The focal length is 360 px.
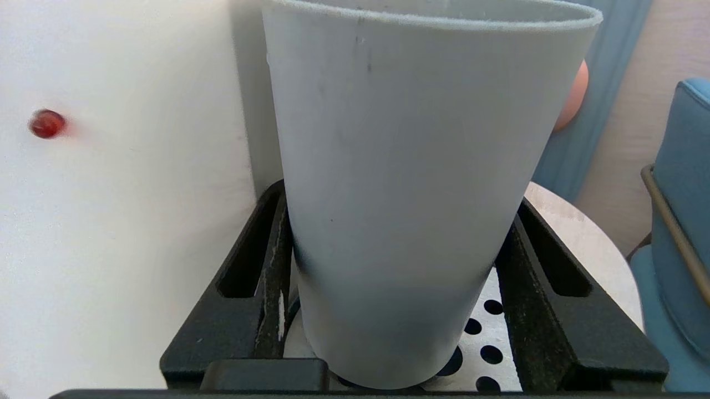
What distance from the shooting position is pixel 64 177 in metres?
0.11

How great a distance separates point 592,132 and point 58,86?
3.507 ft

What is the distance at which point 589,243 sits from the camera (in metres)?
0.29

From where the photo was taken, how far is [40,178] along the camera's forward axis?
0.360 ft

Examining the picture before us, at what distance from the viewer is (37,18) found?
0.275 ft

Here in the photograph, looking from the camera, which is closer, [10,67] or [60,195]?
[10,67]

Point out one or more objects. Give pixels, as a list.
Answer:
- cup [410,183]
- tray [494,318]

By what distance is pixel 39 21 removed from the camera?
8.4cm

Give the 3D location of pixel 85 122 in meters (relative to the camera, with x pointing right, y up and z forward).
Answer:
(-0.075, 0.023, 0.099)

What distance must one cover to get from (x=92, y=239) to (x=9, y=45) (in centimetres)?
6.2

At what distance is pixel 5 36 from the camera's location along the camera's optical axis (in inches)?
3.39

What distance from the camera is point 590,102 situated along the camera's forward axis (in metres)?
0.88

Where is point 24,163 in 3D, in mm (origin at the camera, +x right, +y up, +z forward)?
(-100, 13, 107)

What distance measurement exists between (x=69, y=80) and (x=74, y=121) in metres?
0.01

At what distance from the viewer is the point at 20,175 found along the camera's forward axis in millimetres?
110

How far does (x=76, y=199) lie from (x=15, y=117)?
0.090ft
